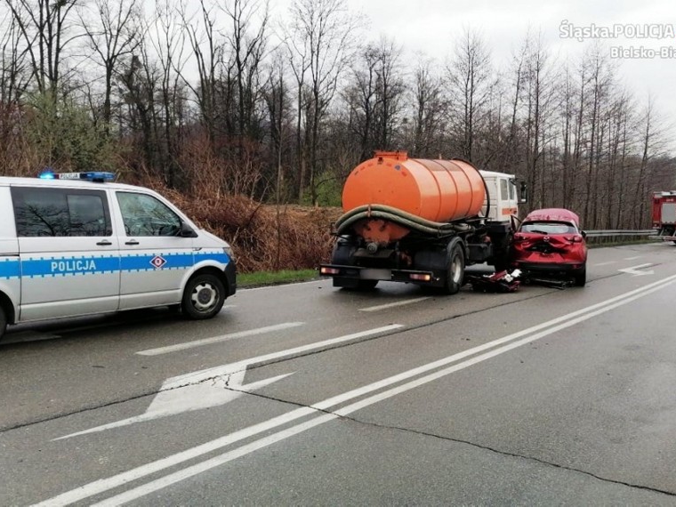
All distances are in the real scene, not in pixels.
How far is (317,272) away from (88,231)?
8.35 metres

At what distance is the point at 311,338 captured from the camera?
756 cm

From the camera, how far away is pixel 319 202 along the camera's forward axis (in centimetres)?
3903

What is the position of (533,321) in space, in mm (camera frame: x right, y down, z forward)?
(3095, 1078, 9124)

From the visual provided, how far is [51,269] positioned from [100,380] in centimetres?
186

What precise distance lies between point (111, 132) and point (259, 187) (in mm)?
8199

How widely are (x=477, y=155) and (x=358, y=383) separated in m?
28.9

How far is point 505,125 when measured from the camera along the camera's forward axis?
111 ft

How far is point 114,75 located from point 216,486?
43236mm

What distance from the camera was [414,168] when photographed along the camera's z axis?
11.5 metres

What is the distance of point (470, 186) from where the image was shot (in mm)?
13522

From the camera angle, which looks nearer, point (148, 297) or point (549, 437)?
point (549, 437)

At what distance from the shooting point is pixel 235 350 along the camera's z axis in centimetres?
684

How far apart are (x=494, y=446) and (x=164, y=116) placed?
1809 inches

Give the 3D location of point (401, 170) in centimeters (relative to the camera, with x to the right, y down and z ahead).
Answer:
(126, -165, 1138)

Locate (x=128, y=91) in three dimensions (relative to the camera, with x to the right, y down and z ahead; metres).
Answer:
(-16.22, -12.57, 44.43)

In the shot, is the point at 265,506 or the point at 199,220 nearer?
the point at 265,506

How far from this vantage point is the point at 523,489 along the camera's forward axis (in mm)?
3535

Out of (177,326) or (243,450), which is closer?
(243,450)

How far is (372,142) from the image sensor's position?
49326mm

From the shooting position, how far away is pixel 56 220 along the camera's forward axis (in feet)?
22.6

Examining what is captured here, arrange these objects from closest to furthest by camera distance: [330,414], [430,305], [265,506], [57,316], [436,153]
[265,506]
[330,414]
[57,316]
[430,305]
[436,153]

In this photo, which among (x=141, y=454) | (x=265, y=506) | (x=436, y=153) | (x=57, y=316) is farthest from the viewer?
(x=436, y=153)
